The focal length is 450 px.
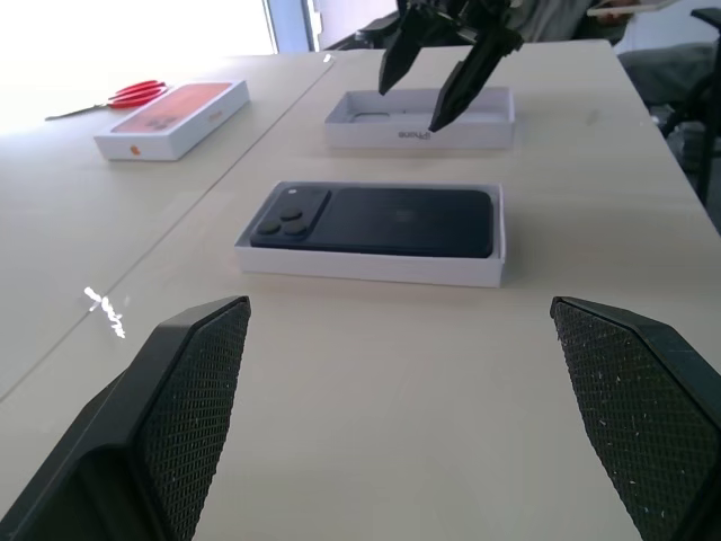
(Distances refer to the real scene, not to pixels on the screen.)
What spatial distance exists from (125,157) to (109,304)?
24.2cm

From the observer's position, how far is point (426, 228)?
0.284m

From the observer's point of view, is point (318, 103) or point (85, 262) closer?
point (85, 262)

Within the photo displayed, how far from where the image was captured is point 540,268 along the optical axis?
0.895ft

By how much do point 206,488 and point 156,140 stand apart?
443 mm

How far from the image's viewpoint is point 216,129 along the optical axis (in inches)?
20.27

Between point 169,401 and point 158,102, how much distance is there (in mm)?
556

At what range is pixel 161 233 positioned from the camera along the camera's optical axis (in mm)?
350

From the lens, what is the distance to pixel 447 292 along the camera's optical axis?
0.268m

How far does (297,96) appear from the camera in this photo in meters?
0.576

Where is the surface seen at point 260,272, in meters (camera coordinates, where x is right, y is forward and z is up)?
(-0.067, 0.300, 0.001)

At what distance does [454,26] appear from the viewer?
0.327 m

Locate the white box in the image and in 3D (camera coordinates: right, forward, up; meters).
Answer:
[372,262], at (0.007, 0.272, 0.007)

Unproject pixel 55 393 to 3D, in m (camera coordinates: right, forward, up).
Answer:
(-0.165, 0.237, -0.065)

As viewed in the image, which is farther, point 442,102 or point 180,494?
point 442,102

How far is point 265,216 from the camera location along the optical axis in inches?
12.28

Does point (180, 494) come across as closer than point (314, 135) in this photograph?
Yes

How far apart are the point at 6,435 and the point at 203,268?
14.1 centimetres
